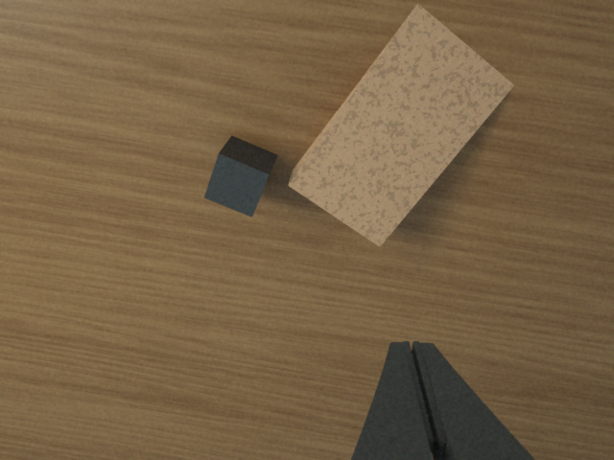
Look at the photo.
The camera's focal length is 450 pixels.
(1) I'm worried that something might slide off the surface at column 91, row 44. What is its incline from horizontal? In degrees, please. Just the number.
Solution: 0
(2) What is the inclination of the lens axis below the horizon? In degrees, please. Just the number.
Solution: 59
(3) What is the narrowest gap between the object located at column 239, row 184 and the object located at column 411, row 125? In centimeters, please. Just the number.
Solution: 1
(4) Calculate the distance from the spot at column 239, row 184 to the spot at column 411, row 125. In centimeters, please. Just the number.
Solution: 9
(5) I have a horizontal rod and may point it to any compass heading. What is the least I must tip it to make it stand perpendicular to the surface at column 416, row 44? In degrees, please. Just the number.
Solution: 79
